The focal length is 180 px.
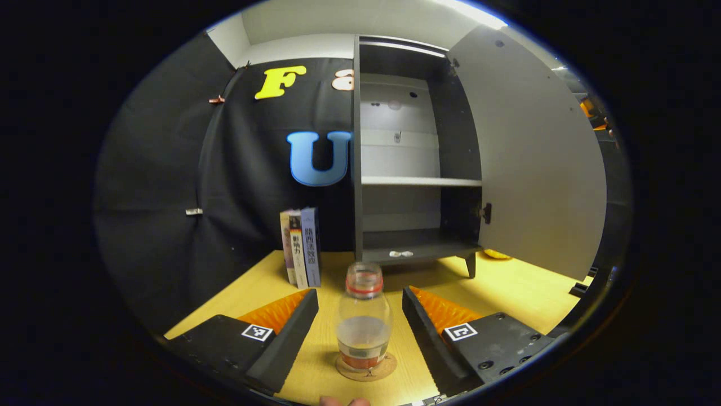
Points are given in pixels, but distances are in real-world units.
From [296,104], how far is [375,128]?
1.562 ft

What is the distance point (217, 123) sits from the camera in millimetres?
664

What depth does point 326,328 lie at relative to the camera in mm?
303

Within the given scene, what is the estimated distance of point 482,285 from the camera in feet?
1.307

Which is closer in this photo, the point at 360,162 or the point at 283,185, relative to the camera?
the point at 360,162

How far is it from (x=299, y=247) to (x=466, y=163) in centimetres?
58.0

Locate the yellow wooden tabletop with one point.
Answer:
[507,287]

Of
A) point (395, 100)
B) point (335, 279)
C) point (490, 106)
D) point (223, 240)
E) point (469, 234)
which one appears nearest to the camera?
point (490, 106)

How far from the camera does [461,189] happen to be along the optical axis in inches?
20.91

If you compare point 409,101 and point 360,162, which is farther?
point 409,101

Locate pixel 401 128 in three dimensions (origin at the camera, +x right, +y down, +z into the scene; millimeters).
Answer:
(176, -356, 663)

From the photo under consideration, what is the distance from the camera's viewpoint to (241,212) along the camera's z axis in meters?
0.776

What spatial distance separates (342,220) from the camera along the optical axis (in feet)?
2.770

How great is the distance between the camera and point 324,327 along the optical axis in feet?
1.006

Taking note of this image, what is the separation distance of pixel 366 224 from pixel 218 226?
77.4 cm

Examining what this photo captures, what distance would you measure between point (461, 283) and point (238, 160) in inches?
43.50

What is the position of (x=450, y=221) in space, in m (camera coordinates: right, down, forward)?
(0.340, 0.068, 0.598)

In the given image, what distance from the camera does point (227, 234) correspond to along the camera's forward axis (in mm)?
757
